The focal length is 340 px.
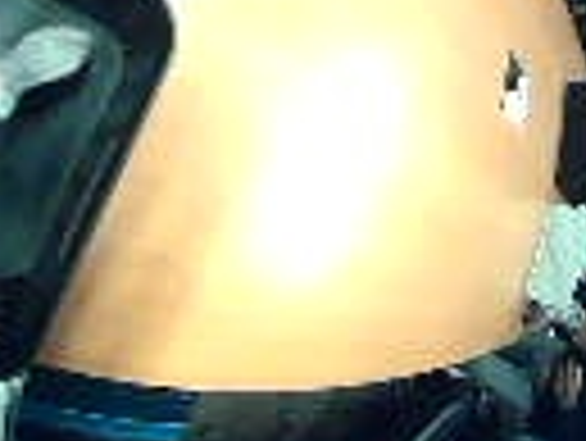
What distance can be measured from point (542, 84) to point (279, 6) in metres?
0.983

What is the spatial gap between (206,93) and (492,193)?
0.716 meters

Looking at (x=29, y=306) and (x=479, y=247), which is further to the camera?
(x=479, y=247)

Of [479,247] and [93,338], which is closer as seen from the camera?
[93,338]

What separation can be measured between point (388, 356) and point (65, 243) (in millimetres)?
609

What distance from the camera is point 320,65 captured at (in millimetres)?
400

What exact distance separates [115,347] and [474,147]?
71.0 cm

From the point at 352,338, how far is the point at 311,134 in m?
0.351

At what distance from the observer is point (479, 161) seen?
689 millimetres

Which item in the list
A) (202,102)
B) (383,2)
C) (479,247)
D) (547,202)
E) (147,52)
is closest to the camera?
(147,52)

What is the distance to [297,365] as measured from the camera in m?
0.522

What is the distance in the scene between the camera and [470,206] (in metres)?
0.704

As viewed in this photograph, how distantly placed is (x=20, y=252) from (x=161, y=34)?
252 millimetres

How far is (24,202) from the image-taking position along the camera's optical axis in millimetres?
260

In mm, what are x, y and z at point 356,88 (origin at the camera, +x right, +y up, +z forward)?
(92, 176, 444)

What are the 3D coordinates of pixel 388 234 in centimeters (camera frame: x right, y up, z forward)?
(15.3, -2.6, 55.6)

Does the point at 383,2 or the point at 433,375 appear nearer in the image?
the point at 383,2

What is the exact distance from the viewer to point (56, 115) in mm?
253

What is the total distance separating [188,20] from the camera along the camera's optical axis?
0.295 meters

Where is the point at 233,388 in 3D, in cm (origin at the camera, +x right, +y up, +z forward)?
(-7.4, -23.9, 46.8)

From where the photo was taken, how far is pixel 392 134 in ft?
1.660

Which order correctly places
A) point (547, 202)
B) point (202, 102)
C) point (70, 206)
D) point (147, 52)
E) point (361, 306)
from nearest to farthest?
point (147, 52) → point (70, 206) → point (202, 102) → point (361, 306) → point (547, 202)

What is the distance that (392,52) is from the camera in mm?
468
